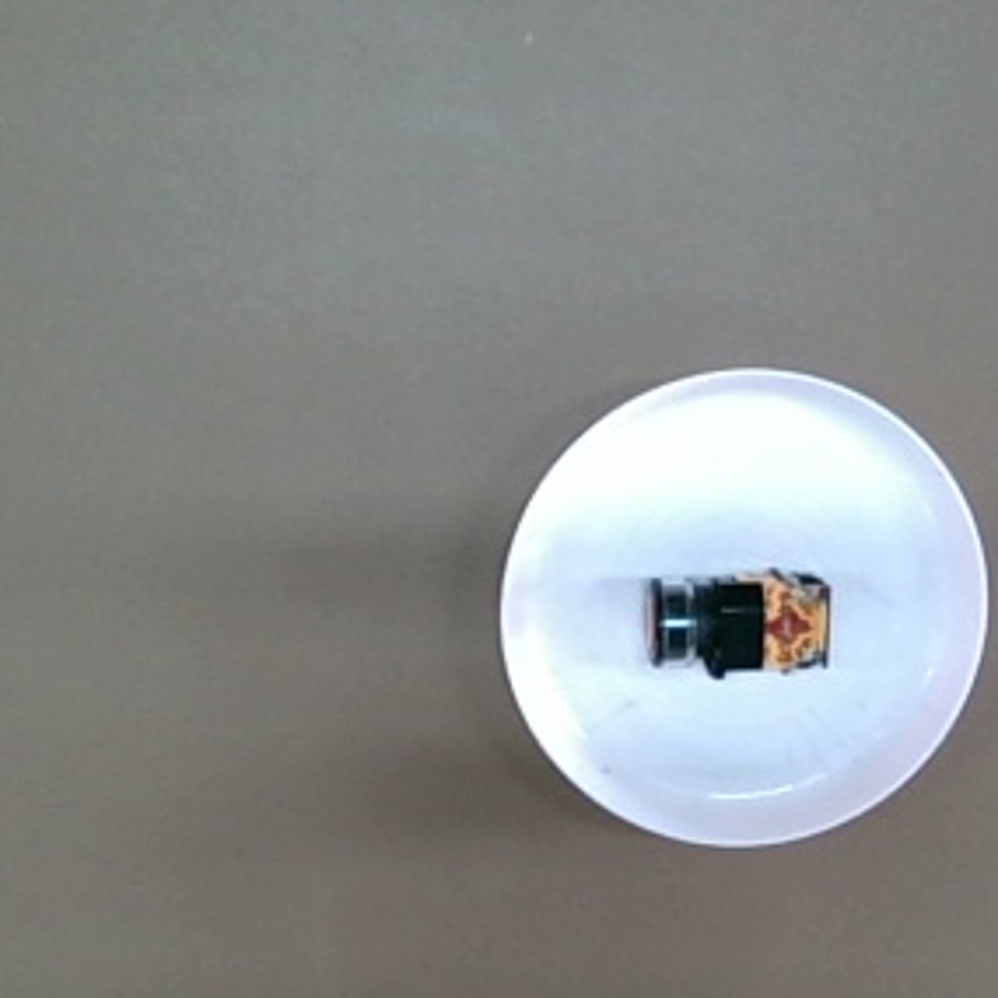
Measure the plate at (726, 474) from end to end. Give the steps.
True size ≈ 18.5 cm
Edges: (502, 609), (985, 609)
Apparent size = 985 − 502 = 483 px
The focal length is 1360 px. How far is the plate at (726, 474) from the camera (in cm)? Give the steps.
Distance from the camera = focal length × true size / apparent size = 1360 × 18.5 / 483 = 52.1 cm
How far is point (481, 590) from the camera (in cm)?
53.0
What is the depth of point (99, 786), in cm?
54.4
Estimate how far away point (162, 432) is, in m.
0.514
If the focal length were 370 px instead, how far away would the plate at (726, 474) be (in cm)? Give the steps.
Distance from the camera = focal length × true size / apparent size = 370 × 18.5 / 483 = 14.2 cm
